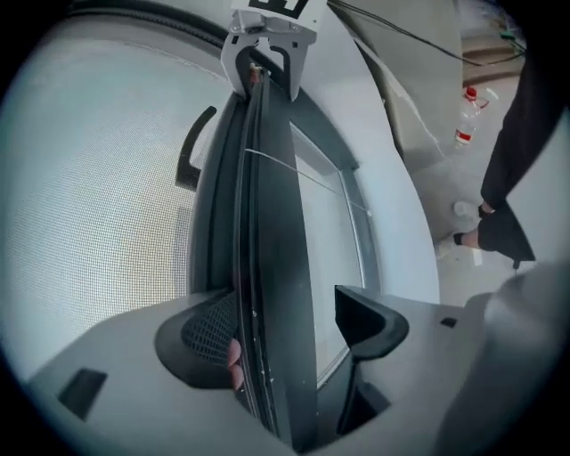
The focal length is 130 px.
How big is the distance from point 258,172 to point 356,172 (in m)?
0.867

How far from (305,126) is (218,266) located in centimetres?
60.4

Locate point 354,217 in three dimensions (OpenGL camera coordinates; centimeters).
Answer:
(38.9, 4.5, -70.1)

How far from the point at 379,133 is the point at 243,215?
2.678ft

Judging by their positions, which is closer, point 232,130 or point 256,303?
point 256,303

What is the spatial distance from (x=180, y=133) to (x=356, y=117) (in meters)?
0.653

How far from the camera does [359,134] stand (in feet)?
1.774

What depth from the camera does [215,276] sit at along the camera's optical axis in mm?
81

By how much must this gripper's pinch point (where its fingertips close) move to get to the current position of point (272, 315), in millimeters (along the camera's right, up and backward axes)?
(-18, -18, 15)

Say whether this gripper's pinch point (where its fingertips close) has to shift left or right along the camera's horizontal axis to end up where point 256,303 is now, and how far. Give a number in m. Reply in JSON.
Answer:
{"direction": "left", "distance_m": 0.028}

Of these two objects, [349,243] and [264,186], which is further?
[349,243]

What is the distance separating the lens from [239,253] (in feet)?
0.304

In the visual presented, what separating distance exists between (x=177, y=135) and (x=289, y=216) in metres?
0.206

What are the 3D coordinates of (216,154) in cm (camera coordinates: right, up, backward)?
(-5.9, 6.1, -10.1)

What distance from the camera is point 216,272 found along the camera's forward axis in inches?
3.23

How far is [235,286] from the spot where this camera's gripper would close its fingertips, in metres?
0.050

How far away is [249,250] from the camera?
0.316 ft

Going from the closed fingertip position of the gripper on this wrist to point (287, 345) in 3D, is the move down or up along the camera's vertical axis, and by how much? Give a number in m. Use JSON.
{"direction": "down", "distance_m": 0.054}

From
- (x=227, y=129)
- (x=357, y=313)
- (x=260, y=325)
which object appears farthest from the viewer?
(x=227, y=129)

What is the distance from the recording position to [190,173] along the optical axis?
126 mm

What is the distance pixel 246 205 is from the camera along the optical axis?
0.103 m

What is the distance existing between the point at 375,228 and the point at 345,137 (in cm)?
49.5

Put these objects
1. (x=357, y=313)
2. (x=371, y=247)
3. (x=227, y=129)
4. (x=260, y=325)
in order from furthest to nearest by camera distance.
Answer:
1. (x=371, y=247)
2. (x=227, y=129)
3. (x=260, y=325)
4. (x=357, y=313)

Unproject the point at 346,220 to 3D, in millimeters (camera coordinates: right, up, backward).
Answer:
(330, 28, -682)

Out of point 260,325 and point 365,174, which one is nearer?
point 260,325

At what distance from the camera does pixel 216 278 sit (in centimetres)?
8.1

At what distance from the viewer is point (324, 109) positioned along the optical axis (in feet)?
1.389
